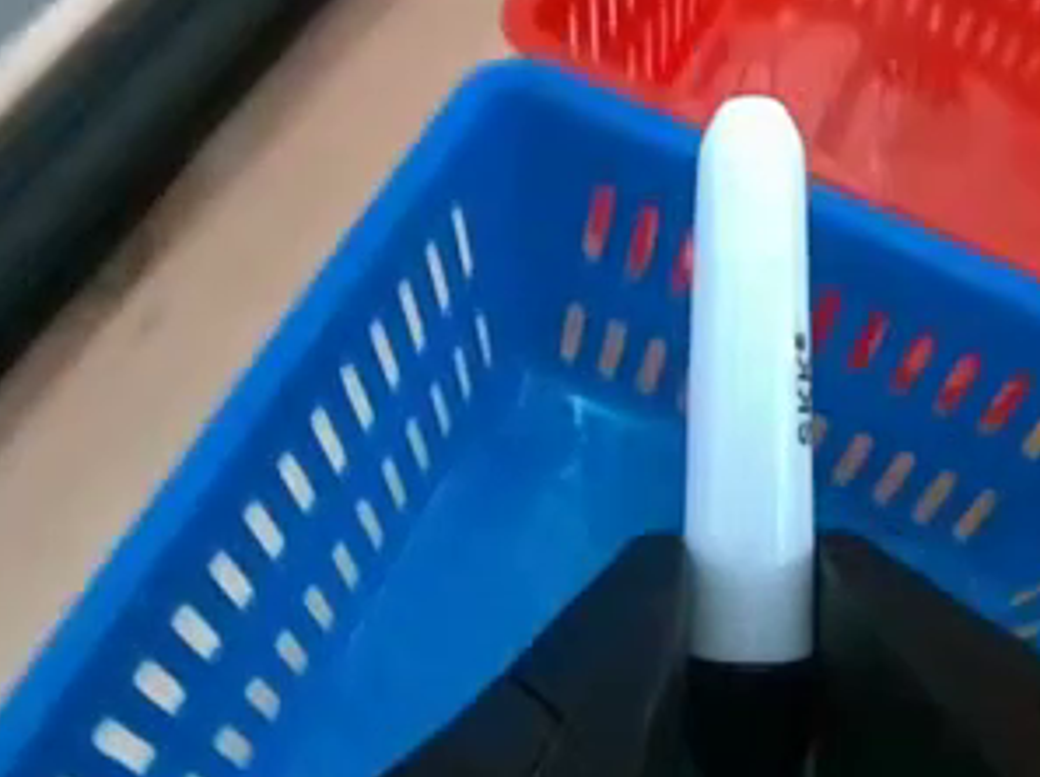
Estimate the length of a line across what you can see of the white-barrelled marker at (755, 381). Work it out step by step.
True span ≈ 1.1 cm
Edges: (688, 381), (810, 381)
Span in the image = 810 - 688 = 122 px
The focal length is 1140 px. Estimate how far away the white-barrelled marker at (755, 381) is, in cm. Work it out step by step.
Distance from the camera = focal length · true span / span in the image = 1140 · 1.1 / 122 = 10.3 cm
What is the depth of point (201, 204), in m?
0.20
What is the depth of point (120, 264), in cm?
19.6
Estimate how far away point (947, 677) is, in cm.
7.5
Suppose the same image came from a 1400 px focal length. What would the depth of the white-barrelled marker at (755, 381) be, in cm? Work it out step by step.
Distance from the camera = focal length · true span / span in the image = 1400 · 1.1 / 122 = 12.6 cm
